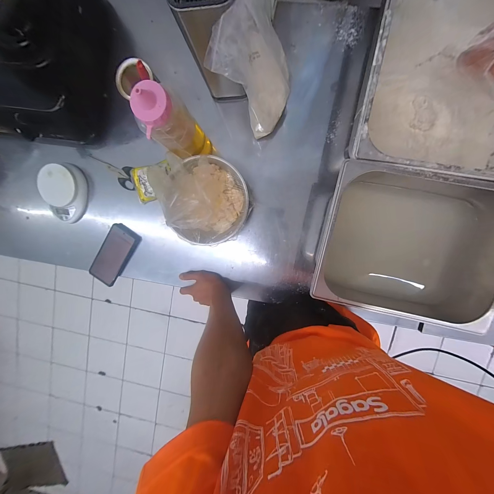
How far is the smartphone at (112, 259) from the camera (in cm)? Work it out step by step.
Edge pixels: (129, 228), (98, 280)
Physical size across the view ≈ 16.6 cm
Size in the image = √((129 − 98)² + (280 − 228)²) = 61 px
Focal length ≈ 210 px
Depth = focal length × physical size ÷ size in the image = 210 × 16.6 ÷ 61 = 57.1 cm
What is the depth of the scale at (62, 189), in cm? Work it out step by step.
Edge pixels: (67, 163), (67, 223)
Physical size across the view ≈ 15.9 cm
Size in the image = 223 − 163 = 60 px
Depth = focal length × physical size ÷ size in the image = 210 × 15.9 ÷ 60 = 55.6 cm
